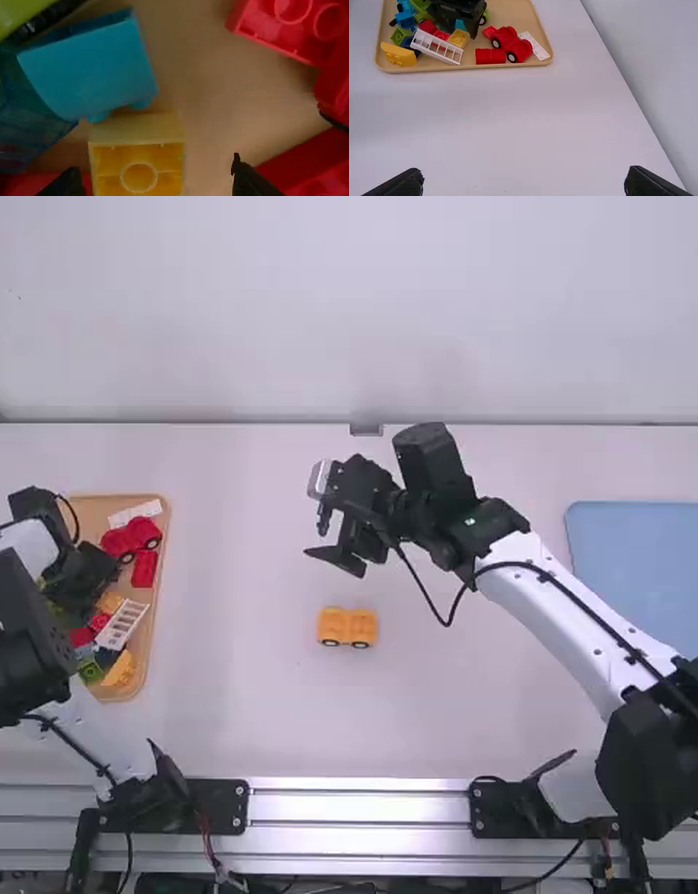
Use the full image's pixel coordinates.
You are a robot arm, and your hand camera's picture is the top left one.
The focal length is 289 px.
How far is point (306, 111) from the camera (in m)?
0.121
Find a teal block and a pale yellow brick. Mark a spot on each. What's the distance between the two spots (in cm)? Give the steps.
Teal block: pixel (92, 69), depth ≈ 7.8 cm
Pale yellow brick: pixel (138, 184), depth ≈ 10.0 cm
Difference across the image ≈ 4.1 cm
Depth difference = 10.0 − 7.8 = 2.2 cm
Straight-line distance = √(difference across the image² + depth difference²) = √(4.1² + 2.2²) = 4.7 cm
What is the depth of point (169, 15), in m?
0.104
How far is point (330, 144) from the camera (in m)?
0.119
